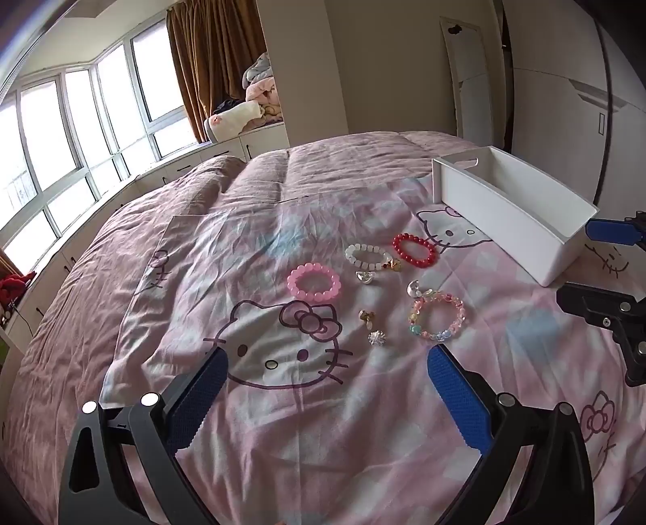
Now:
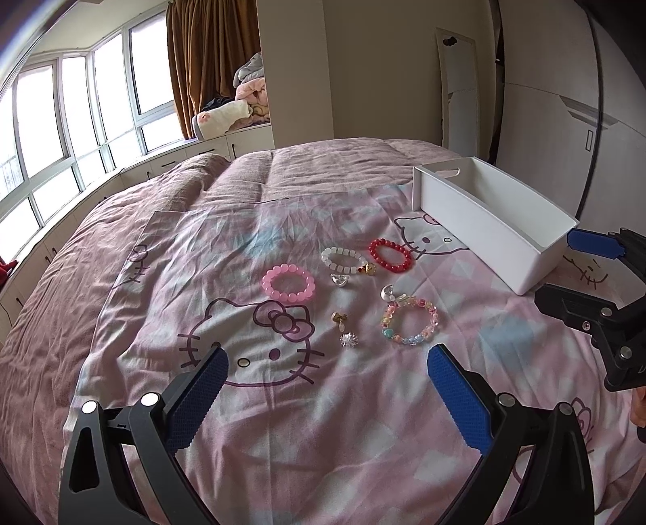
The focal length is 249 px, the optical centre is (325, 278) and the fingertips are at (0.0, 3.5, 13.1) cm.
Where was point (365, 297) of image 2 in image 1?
[392, 293]
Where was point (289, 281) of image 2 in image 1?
[314, 280]
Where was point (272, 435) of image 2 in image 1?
[301, 437]
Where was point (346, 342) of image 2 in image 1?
[374, 340]
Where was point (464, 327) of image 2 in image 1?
[491, 321]
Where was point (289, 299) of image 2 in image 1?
[315, 298]
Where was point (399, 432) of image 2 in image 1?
[429, 430]
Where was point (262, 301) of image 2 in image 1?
[288, 301]
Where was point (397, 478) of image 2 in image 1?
[426, 477]
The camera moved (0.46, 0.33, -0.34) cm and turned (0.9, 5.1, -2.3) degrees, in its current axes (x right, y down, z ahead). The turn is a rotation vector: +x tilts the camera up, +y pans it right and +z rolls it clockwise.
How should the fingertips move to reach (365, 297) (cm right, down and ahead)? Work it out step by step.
Match in image 1: (392, 293)
Lens distortion: small
With the camera's turn undone = (392, 293) rotated by (-0.9, -5.1, 2.3) degrees = (368, 299)
Parallax in x = 368 - 365 = 3 px, too small to triangulate
Depth ≈ 34.0 cm
Right of the camera = (x - centre x) × depth / focal length = (365 - 325) × 34.0 / 249 = 5.5 cm
Down from the camera = (y - centre y) × depth / focal length = (297 - 278) × 34.0 / 249 = 2.6 cm
Offset = (right, down, depth) - fingertips = (5.5, 2.6, 34.0) - (0.0, 3.5, 13.1) = (5.5, -0.9, 20.9) cm
Between the fingers? no
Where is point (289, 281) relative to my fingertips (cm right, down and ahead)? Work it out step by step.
Match in image 1: (314, 280)
Lens distortion: small
With the camera's turn undone = (314, 280) rotated by (-0.9, -5.1, 2.3) degrees = (291, 283)
Parallax in x = 291 - 289 = 2 px, too small to triangulate
Depth ≈ 35.0 cm
Right of the camera = (x - centre x) × depth / focal length = (289 - 325) × 35.0 / 249 = -5.1 cm
Down from the camera = (y - centre y) × depth / focal length = (281 - 278) × 35.0 / 249 = 0.4 cm
Offset = (right, down, depth) - fingertips = (-5.1, 0.4, 35.0) - (0.0, 3.5, 13.1) = (-5.1, -3.1, 21.9) cm
Between the fingers? no
